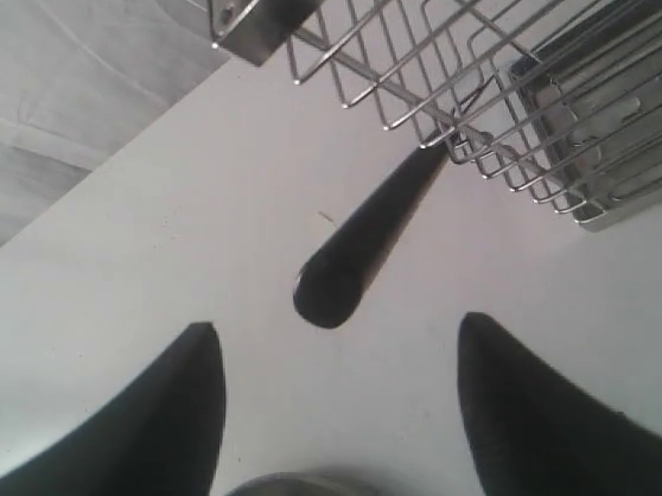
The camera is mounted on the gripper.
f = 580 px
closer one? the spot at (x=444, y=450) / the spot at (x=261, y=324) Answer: The spot at (x=444, y=450)
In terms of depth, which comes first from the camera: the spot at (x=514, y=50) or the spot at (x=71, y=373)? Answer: The spot at (x=514, y=50)
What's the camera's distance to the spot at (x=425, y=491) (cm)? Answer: 31cm
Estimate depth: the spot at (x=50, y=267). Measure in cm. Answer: 72cm
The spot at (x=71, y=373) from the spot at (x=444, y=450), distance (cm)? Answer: 44cm
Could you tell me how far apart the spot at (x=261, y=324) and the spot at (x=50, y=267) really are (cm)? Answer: 41cm
